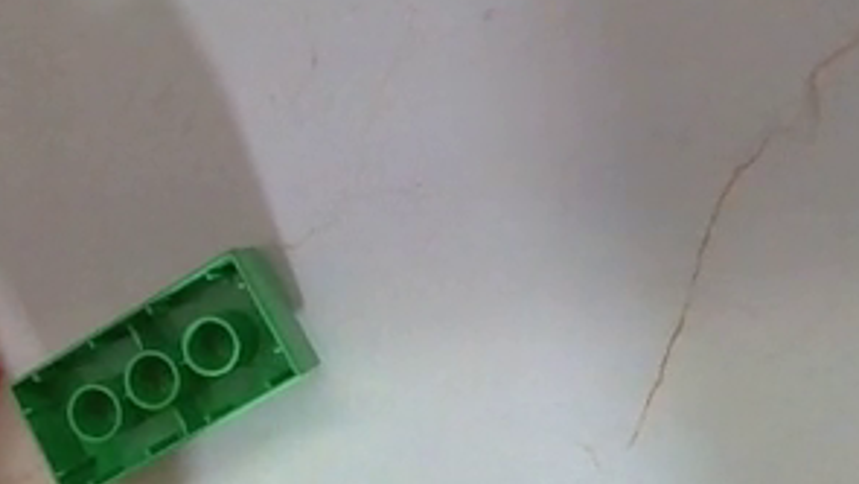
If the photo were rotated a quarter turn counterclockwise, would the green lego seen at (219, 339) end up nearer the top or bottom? bottom
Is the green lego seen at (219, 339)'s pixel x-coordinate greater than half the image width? no
